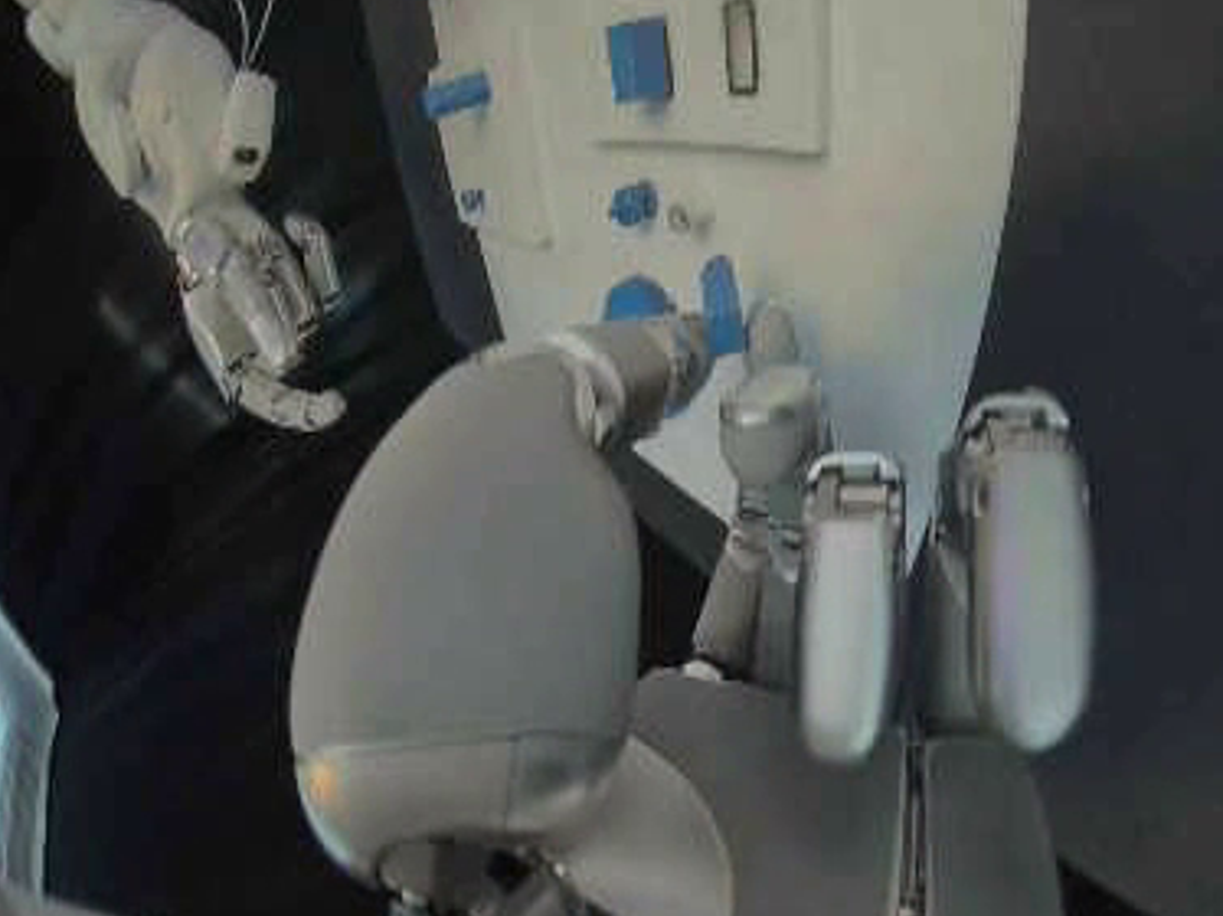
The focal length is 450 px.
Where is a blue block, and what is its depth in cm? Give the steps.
Pixel: (639, 50)
Edge pixels: (635, 22), (644, 100)
Span in pixels = √((644 − 635)² + (100 − 22)²) = 79 px
Actual span ≈ 2.3 cm
Distance = focal length × actual span ÷ span in pixels = 450 × 2.3 ÷ 79 = 13.1 cm
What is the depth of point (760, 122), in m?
0.138
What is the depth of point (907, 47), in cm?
10.2
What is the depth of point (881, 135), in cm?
11.9
